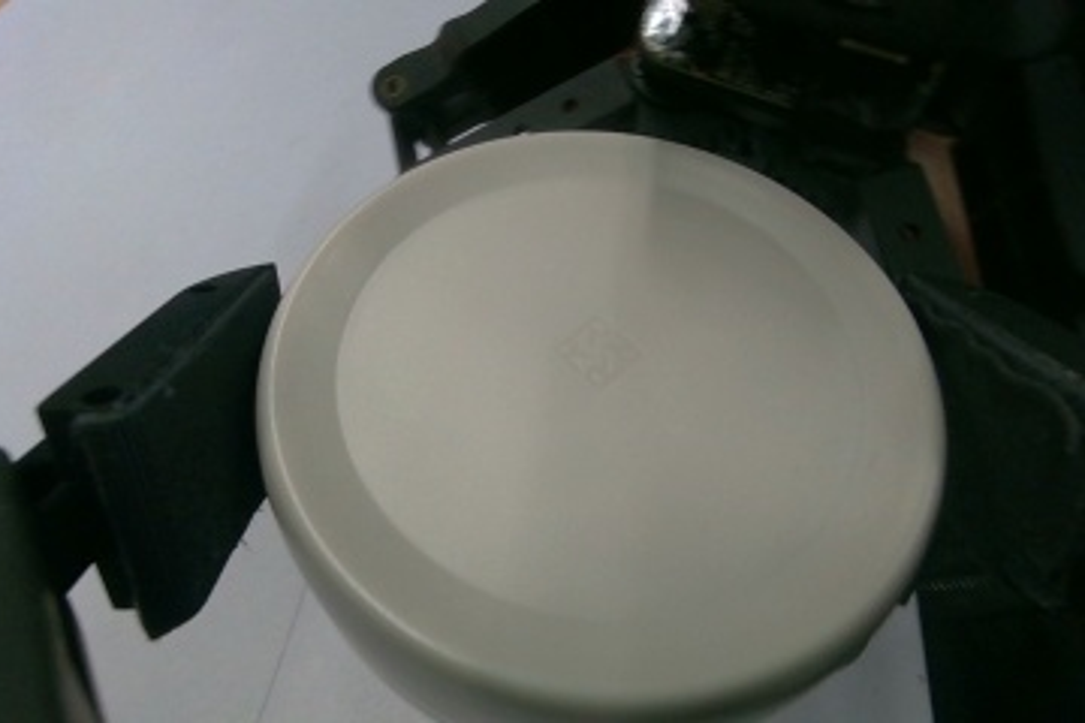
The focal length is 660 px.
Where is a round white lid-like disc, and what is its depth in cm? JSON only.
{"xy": [604, 408], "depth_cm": 7.1}
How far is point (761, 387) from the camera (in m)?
0.073
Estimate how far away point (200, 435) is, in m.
0.069
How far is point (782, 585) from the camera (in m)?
0.062
